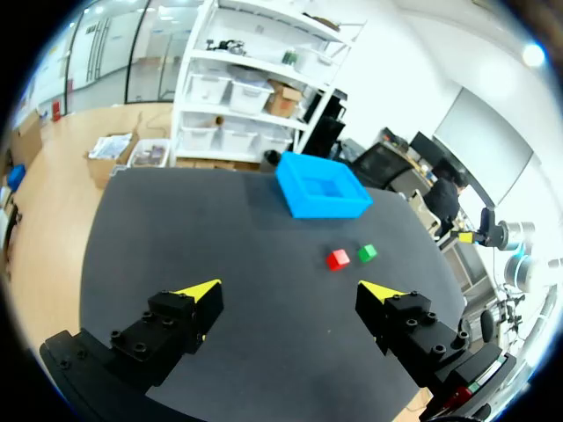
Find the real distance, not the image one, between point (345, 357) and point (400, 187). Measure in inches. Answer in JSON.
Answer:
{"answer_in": 107.6}
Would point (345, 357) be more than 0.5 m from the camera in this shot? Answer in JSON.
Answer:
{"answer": false}
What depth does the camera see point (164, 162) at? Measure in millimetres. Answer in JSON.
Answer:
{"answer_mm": 1077}
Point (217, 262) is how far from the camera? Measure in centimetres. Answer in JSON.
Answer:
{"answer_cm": 27.2}
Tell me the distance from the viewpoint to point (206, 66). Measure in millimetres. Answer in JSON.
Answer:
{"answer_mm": 1114}
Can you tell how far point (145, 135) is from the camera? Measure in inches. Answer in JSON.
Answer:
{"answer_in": 55.0}
